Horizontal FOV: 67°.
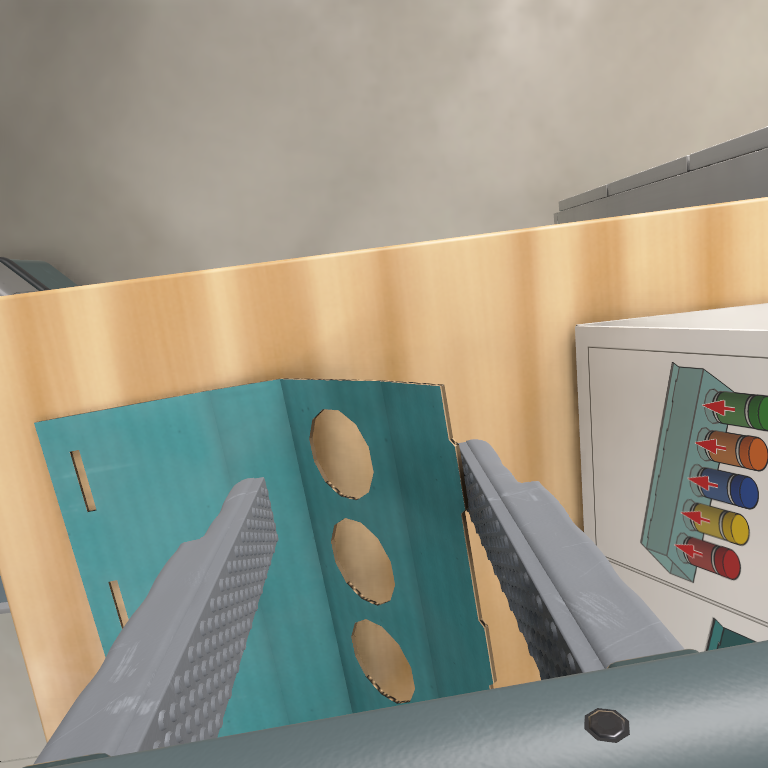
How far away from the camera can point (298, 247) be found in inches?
42.49

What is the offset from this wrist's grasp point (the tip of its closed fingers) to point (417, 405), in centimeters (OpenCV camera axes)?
(1.8, -3.0, -0.7)

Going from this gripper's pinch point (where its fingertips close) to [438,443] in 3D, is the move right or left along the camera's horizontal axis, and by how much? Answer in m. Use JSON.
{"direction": "right", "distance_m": 0.024}

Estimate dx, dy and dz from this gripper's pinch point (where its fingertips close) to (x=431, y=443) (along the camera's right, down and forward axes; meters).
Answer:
(0.022, -0.018, -0.008)

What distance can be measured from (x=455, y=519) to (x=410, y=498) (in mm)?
24

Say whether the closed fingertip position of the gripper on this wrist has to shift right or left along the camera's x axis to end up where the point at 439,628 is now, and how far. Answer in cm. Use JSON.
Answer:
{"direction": "right", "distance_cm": 2.7}

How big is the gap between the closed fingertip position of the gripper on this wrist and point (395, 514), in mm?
27

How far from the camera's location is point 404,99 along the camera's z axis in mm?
1041

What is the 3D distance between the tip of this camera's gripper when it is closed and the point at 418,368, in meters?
0.081

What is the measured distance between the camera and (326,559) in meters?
0.271

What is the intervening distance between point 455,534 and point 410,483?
25 mm

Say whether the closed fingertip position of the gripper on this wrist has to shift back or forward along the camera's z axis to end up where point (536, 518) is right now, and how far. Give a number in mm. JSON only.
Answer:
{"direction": "back", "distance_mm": 69}

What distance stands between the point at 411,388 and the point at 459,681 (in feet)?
0.379

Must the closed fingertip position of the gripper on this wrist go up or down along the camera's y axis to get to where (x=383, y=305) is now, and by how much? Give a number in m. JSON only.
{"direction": "up", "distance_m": 0.073}

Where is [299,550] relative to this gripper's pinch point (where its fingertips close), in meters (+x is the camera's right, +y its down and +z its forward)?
(-0.034, 0.041, 0.071)

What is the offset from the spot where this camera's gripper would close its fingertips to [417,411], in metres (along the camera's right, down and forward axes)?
(0.018, -0.028, -0.006)

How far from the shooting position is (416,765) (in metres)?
0.063

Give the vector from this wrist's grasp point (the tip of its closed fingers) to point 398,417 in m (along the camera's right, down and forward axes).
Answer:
(0.011, -0.026, 0.004)

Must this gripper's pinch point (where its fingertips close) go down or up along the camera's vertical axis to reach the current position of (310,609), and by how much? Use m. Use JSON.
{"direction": "down", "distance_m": 0.071}

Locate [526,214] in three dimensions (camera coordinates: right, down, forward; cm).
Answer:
(26.6, -31.7, 108.8)
